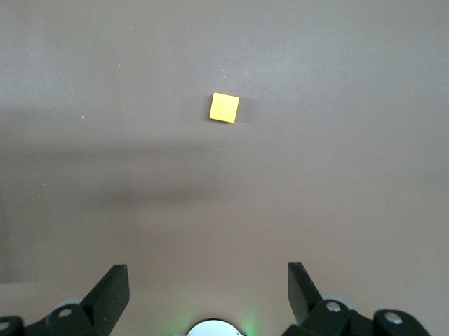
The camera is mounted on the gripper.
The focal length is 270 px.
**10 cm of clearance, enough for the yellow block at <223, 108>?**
Yes

